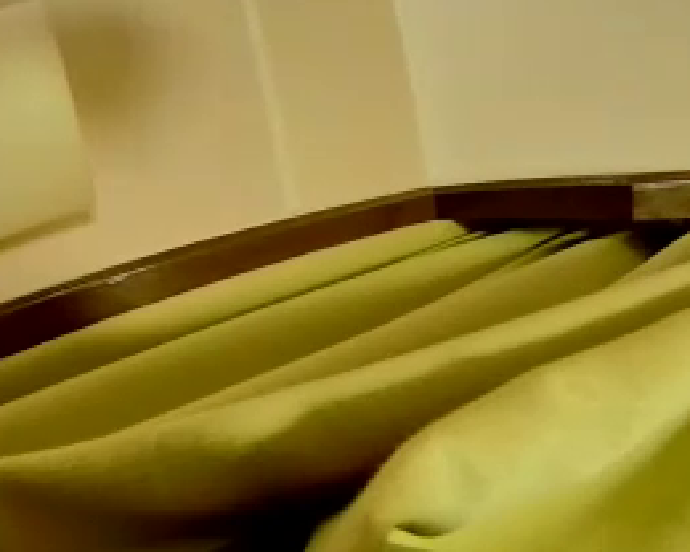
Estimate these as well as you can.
Is point (386, 86) less than 84 cm away from where the picture was taken?
(1) Yes (2) No
Answer: 2
Is point (160, 279) less than 20 cm away from where the picture was taken?
(1) No (2) Yes
Answer: 1
Is point (444, 240) less than 100 cm away from where the picture was taken?
(1) Yes (2) No
Answer: 1
Is point (295, 224) less than 100 cm away from where the picture was taken?
(1) No (2) Yes
Answer: 2
